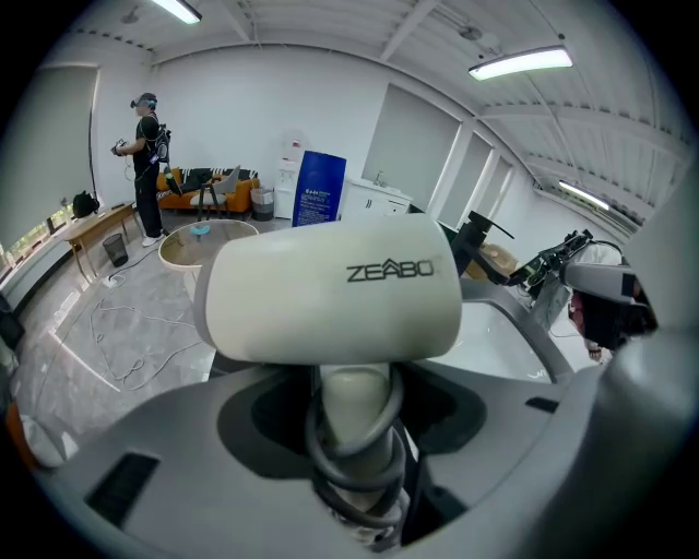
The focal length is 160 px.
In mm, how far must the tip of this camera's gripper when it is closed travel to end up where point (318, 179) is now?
184

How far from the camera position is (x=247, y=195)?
6.002 feet

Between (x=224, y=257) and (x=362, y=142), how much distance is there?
9.284 ft

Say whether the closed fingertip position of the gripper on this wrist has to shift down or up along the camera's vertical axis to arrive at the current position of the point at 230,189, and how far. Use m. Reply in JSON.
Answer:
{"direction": "up", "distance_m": 0.967}

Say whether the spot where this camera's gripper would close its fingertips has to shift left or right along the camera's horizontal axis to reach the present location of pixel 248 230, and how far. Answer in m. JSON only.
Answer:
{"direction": "left", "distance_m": 0.710}

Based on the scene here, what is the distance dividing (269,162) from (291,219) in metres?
0.95

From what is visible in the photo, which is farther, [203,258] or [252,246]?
[203,258]

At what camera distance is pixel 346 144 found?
80.20 inches

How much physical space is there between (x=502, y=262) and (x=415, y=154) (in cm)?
228.7

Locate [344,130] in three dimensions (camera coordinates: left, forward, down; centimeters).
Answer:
(8.3, 190.0, -215.2)

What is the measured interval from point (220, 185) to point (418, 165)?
2.93 metres

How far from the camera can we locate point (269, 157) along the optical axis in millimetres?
1947

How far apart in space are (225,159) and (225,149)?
165mm

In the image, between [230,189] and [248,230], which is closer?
[248,230]

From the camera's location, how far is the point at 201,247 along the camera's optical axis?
85.3 centimetres

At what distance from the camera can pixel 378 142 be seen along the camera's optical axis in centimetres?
210.9

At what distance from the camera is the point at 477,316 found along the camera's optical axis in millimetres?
353

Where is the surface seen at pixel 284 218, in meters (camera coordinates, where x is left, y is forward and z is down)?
(0.991, 2.303, -0.908)

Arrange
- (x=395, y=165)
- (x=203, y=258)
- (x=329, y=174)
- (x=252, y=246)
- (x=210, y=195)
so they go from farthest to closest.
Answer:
(x=395, y=165) > (x=210, y=195) > (x=203, y=258) > (x=329, y=174) > (x=252, y=246)

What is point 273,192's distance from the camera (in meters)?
2.01

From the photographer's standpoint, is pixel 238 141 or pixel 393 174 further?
pixel 393 174

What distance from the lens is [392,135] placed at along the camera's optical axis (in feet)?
6.79

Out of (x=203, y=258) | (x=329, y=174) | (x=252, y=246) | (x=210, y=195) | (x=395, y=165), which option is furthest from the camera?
(x=395, y=165)

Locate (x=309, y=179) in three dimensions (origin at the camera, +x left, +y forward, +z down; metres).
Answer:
(0.047, 0.171, -0.116)

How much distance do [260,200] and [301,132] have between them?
1128mm

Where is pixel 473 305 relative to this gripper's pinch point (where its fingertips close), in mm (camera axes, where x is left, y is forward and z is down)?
(-296, 240, 11)

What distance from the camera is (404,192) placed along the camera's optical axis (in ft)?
8.84
